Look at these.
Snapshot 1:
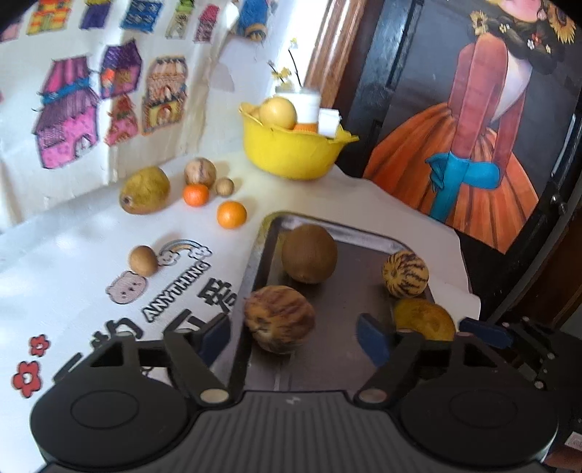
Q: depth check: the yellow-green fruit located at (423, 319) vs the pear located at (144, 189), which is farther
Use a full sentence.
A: Between the yellow-green fruit located at (423, 319) and the pear located at (144, 189), the object deeper in the scene is the pear.
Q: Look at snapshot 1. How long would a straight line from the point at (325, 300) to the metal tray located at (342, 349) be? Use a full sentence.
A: The estimated distance from the metal tray located at (342, 349) to the point at (325, 300) is 5.8 cm.
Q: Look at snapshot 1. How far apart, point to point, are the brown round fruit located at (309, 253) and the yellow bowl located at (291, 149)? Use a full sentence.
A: The distance of the brown round fruit located at (309, 253) from the yellow bowl located at (291, 149) is about 22.0 cm.
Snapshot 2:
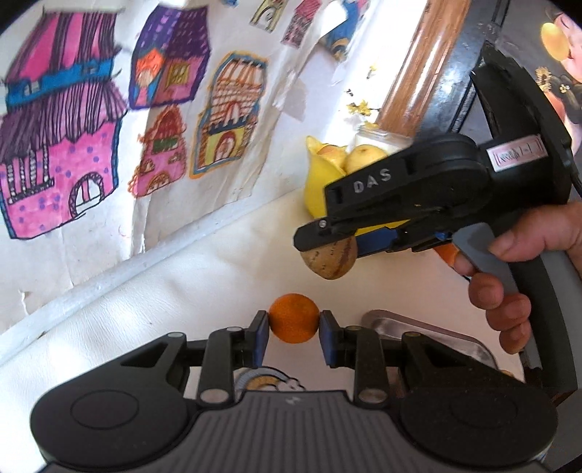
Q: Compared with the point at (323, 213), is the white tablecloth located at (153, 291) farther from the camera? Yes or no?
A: no
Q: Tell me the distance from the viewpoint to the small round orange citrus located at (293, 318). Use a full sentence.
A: From the lens, the small round orange citrus located at (293, 318) is about 14.3 cm away.
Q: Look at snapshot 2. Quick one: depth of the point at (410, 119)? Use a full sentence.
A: Looking through the camera, the point at (410, 119) is about 40.5 cm away.
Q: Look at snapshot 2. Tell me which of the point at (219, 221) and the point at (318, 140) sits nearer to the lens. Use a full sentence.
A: Looking at the point at (219, 221) and the point at (318, 140), the camera sits closer to the point at (219, 221).
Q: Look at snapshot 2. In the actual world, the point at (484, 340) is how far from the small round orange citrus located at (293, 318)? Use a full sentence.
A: The 3D distance between the point at (484, 340) and the small round orange citrus located at (293, 318) comes to 34.3 cm.
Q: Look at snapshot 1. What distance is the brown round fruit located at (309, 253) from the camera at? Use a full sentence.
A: The brown round fruit located at (309, 253) is at a depth of 25.3 cm.
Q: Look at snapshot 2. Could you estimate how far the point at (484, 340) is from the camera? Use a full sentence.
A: In camera coordinates, the point at (484, 340) has a depth of 31.1 cm.
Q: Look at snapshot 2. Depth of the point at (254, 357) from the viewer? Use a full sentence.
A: The camera depth at the point at (254, 357) is 10.2 cm.
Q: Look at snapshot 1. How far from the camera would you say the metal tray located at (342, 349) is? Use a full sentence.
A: The metal tray located at (342, 349) sits 21.9 cm from the camera.
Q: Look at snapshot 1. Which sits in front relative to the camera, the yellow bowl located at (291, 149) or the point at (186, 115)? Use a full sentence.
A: Between the yellow bowl located at (291, 149) and the point at (186, 115), the one closer to the camera is the point at (186, 115).
